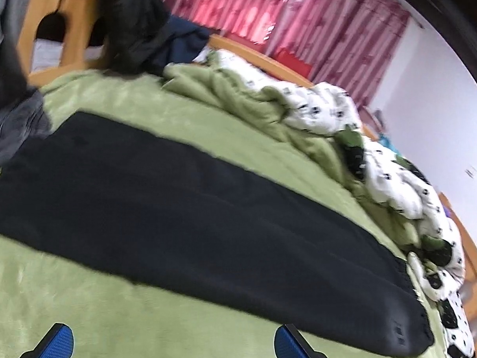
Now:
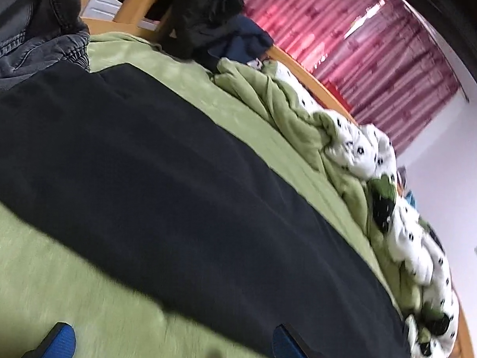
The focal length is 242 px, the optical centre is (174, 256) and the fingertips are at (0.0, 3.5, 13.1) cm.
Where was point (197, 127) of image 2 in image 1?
[145, 149]
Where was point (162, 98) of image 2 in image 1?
[110, 133]
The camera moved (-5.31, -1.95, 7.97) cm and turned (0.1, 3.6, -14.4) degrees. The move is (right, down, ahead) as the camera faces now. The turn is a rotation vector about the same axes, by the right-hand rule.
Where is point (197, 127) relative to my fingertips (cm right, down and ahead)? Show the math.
Same point in image 1: (145, 149)
Lens distortion: too large to triangulate
Depth by eye: about 26.8 cm
Right of the camera: about 2.9 cm
Down from the camera: about -16.0 cm
Offset = (right, down, depth) - fingertips = (2.9, -16.0, 26.8) - (0.0, 3.5, 13.1) = (2.9, -19.5, 13.7) cm
Between the fingers? no
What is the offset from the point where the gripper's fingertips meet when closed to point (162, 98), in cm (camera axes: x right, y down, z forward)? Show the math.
Same point in image 1: (110, 133)
Lens distortion: large, but it has little effect on this depth
Corrected for the turn = (110, 133) rotated by (-0.1, -3.6, 14.4) degrees = (127, 118)
Shift in x = 127 - 162 = -35 px
Pixels from centre = 127 - 174 = -47 px
Depth = (focal length * move right - pixels from centre * move ahead) / shift = (242 * (-5.31) - (-47) * 7.97) / (-35) = (-1285.02 - (-374.59)) / (-35) = -910.43 / (-35) = 26.0 cm
Right of the camera: about -1.6 cm
Down from the camera: about -20.1 cm
Offset = (right, down, depth) - fingertips = (-1.6, -20.1, 26.0) - (0.0, 3.5, 13.1) = (-1.6, -23.6, 12.9) cm
Between the fingers? no
